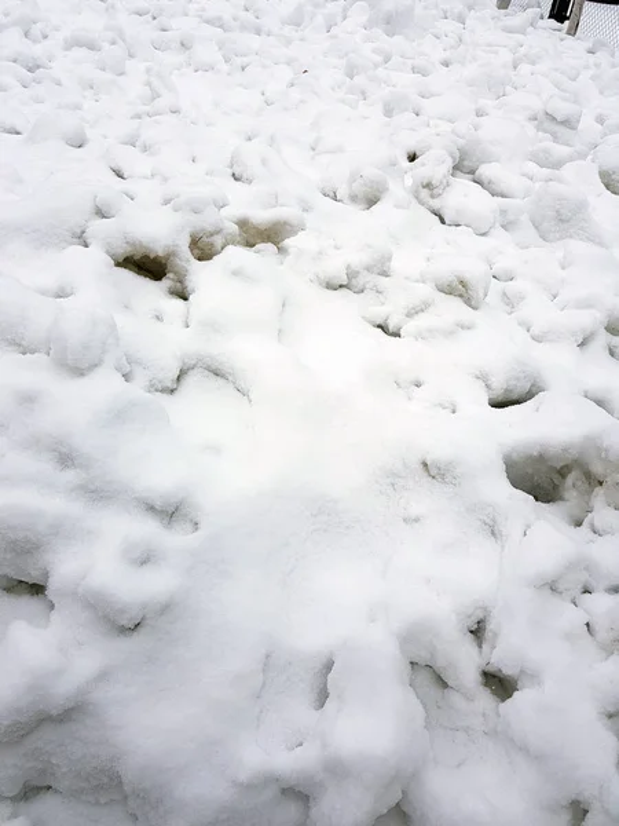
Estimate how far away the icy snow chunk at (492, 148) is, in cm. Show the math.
Endpoints: (458, 155), (530, 136)
Physical size: about 22.4 cm
Size in pixels = sqrt((530 - 458)^2 + (155 - 136)^2) = 74 px
Focal length: about 610 px
Depth = focal length * physical size / size in pixels = 610 * 22.4 / 74 = 184.6 cm
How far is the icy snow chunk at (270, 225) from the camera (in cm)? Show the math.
Endpoints: (237, 232), (304, 224)
Physical size: about 14.7 cm
Size in pixels = sqrt((304 - 237)^2 + (232 - 224)^2) = 67 px
Depth = focal length * physical size / size in pixels = 610 * 14.7 / 67 = 133.8 cm
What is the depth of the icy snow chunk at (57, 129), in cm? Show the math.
Endpoints: (28, 130), (87, 138)
Physical size: about 14.9 cm
Size in pixels = sqrt((87 - 28)^2 + (138 - 130)^2) = 60 px
Depth = focal length * physical size / size in pixels = 610 * 14.9 / 60 = 151.5 cm
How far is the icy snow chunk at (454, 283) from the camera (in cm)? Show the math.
Endpoints: (427, 264), (487, 295)
Physical size: about 14.0 cm
Size in pixels = sqrt((487 - 427)^2 + (295 - 264)^2) = 68 px
Depth = focal length * physical size / size in pixels = 610 * 14.0 / 68 = 125.6 cm
